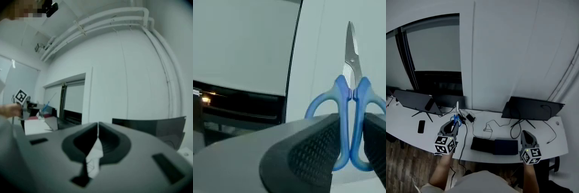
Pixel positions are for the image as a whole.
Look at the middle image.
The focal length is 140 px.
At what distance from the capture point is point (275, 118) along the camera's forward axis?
0.878m

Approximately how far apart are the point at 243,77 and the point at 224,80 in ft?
0.371

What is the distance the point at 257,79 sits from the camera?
0.799 m

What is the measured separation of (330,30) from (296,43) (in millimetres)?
169

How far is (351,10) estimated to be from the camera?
20.81 inches

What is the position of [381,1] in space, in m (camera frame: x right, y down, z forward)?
(0.465, -0.501, 0.501)

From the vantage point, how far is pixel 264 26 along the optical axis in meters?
0.730

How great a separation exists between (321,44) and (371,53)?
0.881 feet

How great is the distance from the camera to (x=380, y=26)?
538 millimetres

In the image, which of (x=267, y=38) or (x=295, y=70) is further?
(x=267, y=38)

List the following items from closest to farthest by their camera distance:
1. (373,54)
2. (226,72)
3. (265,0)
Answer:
(373,54)
(265,0)
(226,72)

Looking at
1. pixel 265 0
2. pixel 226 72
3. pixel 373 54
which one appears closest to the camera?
pixel 373 54

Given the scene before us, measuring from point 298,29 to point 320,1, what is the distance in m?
0.166

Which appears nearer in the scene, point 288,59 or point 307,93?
point 307,93

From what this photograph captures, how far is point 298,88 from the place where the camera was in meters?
0.596

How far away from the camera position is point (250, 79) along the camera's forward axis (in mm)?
801

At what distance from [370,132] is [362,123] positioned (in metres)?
0.011

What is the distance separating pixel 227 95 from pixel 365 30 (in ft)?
2.691

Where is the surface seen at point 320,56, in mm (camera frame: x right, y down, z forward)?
(128, -172, 584)

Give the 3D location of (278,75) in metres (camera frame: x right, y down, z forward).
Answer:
(-0.061, -0.111, 0.788)

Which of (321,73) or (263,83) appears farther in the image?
(263,83)

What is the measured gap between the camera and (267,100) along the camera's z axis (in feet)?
2.735

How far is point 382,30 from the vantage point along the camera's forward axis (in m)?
0.544
